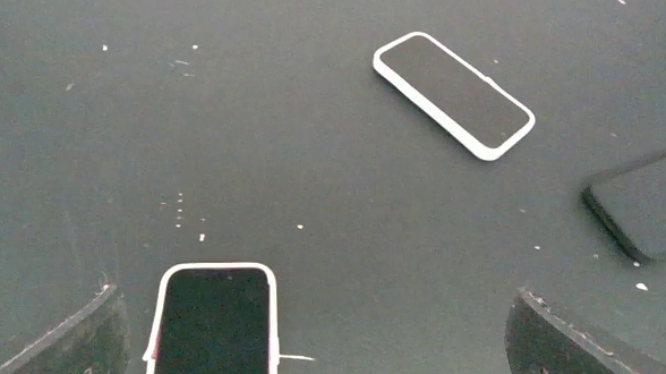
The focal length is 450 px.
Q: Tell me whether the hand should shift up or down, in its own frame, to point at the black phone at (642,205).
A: Down.
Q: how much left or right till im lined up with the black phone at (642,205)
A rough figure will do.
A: Right by 267mm.
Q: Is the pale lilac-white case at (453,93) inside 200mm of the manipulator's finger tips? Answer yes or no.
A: No.
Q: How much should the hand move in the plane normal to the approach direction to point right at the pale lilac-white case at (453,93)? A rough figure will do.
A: Right by 126mm, down by 51mm.
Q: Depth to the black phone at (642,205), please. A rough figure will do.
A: 364mm.
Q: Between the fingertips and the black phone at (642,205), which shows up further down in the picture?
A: The fingertips.
